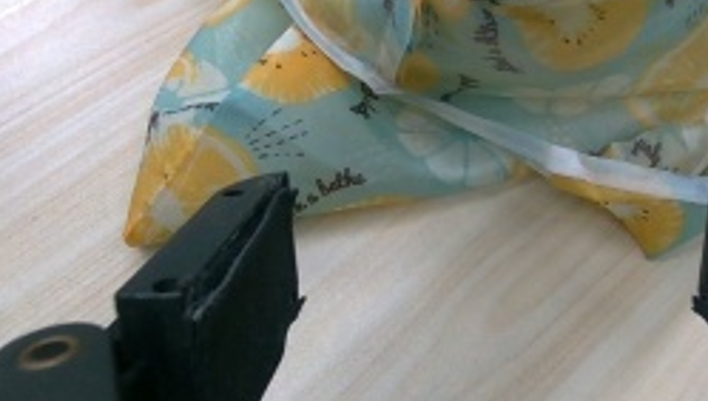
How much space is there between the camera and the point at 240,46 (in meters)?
0.19

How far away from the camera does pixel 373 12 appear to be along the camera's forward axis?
16.3 centimetres

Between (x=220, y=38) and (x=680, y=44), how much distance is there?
138 millimetres

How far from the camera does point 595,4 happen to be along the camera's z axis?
0.439 feet

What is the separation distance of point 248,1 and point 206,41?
0.02m

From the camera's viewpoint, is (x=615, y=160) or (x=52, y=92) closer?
(x=615, y=160)

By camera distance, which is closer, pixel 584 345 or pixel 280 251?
pixel 280 251

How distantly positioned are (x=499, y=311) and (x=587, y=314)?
2.4cm

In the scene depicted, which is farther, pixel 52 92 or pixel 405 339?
pixel 52 92

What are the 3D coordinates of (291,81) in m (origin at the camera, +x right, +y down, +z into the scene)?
(-0.017, -0.034, 0.178)

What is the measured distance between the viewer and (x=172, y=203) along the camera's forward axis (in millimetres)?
179

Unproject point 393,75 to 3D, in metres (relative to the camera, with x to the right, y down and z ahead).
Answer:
(0.011, -0.035, 0.169)

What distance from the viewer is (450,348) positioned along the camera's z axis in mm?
165

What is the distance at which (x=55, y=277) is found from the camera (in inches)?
7.41

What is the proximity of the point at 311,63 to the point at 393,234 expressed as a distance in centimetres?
5.5

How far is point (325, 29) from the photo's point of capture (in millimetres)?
187

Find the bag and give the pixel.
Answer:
(590, 9)

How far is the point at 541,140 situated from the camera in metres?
0.17
